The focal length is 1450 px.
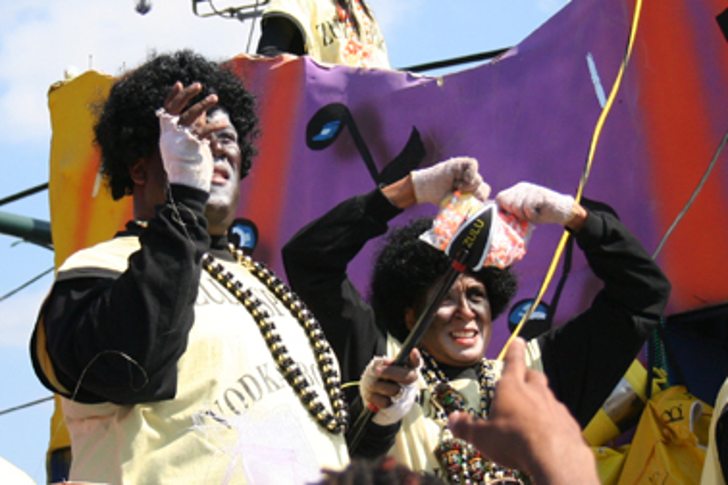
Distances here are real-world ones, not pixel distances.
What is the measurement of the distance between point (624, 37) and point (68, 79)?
9.09 ft

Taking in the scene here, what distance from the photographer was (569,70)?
542cm

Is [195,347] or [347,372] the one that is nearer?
[195,347]

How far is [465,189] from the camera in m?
3.69

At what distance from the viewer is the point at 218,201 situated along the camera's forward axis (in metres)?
3.39

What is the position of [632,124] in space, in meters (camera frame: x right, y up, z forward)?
(0.96, 0.42, 5.18)

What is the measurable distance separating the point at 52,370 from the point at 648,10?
2.91 meters

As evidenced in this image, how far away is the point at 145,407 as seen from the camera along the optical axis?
2.95 m

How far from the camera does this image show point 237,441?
272 centimetres

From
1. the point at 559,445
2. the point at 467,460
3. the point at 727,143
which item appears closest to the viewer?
the point at 559,445

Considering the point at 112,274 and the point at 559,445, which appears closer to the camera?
the point at 559,445

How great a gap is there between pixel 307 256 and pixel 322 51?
8.56 feet

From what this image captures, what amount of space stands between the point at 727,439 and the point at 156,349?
5.26ft

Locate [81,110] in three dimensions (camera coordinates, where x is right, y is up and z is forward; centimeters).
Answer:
(-130, 61, 665)

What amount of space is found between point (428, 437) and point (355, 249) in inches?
22.6

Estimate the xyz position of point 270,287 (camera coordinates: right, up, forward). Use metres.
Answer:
(-0.22, -0.11, 3.38)

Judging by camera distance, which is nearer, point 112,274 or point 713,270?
point 112,274

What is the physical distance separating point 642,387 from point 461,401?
1408 mm

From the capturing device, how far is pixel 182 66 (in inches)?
148

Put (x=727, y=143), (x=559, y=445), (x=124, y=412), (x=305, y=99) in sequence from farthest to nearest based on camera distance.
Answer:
(x=305, y=99) → (x=727, y=143) → (x=124, y=412) → (x=559, y=445)

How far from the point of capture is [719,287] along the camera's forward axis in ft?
16.0

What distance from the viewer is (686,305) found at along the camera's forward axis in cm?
498

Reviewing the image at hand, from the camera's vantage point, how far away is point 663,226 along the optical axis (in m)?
5.03
